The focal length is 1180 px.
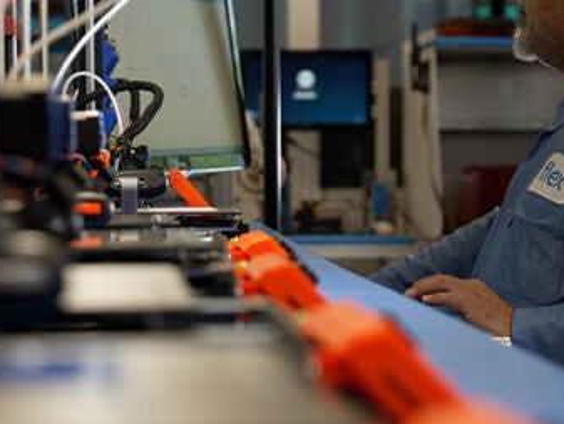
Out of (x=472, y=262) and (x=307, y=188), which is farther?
(x=307, y=188)

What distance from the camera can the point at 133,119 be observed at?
2391 mm

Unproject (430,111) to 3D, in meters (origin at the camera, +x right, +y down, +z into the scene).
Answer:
(0.58, -0.39, 4.65)

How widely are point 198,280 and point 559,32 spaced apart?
1356 mm

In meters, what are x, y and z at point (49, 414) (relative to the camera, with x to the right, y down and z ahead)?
(-0.09, 0.07, 0.43)

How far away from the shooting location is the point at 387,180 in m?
4.95

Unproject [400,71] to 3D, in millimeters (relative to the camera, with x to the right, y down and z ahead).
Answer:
(587, -696, 5867)

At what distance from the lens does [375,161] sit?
4931 mm

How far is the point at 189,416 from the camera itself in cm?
44

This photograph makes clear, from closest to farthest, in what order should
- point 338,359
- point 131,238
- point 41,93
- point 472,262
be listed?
point 338,359, point 41,93, point 131,238, point 472,262

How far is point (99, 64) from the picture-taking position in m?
2.37

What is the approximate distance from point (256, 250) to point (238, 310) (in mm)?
349

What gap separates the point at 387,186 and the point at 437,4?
2561 mm

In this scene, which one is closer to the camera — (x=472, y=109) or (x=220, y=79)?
(x=220, y=79)

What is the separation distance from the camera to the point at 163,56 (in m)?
2.62

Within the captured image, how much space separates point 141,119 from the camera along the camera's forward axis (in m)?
2.26

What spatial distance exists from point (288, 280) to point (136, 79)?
5.62 ft

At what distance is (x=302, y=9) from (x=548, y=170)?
4793mm

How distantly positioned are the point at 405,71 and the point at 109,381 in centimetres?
462

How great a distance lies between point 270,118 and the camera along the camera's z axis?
261 centimetres

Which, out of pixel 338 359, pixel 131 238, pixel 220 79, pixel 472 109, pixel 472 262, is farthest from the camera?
pixel 472 109

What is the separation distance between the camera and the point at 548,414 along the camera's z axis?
689 mm

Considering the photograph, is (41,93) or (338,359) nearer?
(338,359)
